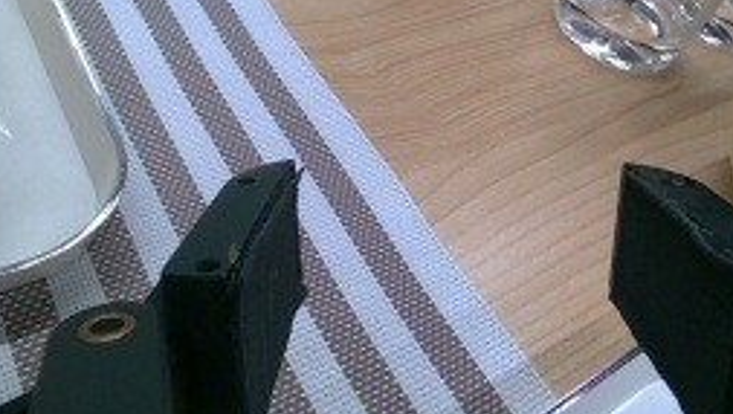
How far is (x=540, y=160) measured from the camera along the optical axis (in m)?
0.228

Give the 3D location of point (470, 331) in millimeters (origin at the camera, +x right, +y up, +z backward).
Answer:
(30, -35, -180)

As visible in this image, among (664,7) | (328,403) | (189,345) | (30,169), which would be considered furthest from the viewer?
(664,7)

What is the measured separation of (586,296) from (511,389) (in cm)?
4.4

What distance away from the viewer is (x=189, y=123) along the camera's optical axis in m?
0.205

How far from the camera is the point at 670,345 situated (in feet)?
0.275

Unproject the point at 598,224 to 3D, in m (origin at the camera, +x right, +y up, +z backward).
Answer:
(0.081, -0.006, -0.215)

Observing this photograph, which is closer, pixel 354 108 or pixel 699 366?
pixel 699 366

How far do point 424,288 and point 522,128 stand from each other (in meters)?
0.086

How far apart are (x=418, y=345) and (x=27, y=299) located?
0.328ft

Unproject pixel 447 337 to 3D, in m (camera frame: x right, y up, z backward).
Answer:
(0.023, -0.036, -0.177)

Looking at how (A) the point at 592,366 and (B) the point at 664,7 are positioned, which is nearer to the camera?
(A) the point at 592,366

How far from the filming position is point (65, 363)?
6.4 cm

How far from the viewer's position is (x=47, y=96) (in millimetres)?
197

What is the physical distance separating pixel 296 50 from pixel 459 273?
10.7 centimetres

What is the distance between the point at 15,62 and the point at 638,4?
235 mm

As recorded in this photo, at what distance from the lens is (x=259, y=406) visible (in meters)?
0.080

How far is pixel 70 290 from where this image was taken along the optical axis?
0.539ft

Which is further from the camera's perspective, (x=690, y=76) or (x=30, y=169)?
(x=690, y=76)

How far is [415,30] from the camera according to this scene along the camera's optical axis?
26.1 centimetres

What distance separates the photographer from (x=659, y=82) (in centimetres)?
27.6

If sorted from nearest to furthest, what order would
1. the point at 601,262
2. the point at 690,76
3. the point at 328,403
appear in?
the point at 328,403 → the point at 601,262 → the point at 690,76

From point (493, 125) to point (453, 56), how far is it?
3.9 centimetres
